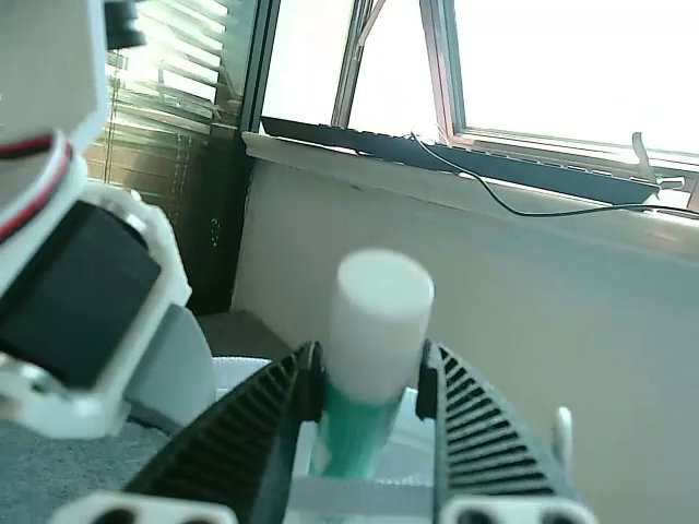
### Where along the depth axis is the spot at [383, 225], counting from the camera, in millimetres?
Roughly 553 mm from the viewpoint.

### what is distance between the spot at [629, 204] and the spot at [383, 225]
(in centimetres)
About 25.5 cm apart.

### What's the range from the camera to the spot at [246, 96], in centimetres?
Somewhere near 69.6 cm.

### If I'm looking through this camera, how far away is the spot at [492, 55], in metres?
I'd estimate 0.860 m.

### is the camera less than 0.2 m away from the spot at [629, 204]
no

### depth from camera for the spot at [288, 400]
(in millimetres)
That's 105 mm.

